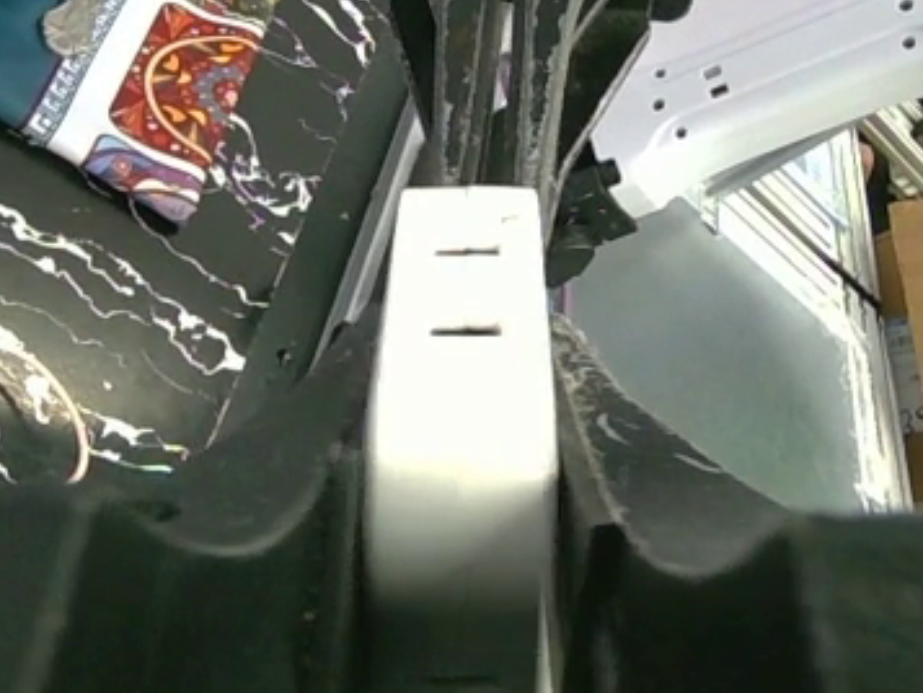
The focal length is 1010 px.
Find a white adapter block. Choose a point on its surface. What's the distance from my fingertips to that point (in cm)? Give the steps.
Where the fingertips would meet: pixel (471, 331), depth ≈ 14.9 cm
White adapter block: pixel (461, 425), depth ≈ 9.1 cm
Ahead = object depth - fingertip depth = 9.1 - 14.9 = -5.8 cm
Right of the fingertips ≈ 0.0 cm
Down from the fingertips ≈ 0.1 cm
Total distance = √(ahead² + right² + down²) = √((-5.8)² + 0.0² + 0.1²) = 5.8 cm
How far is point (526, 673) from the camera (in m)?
0.091
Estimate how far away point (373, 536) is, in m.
0.089
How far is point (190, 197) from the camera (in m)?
0.494
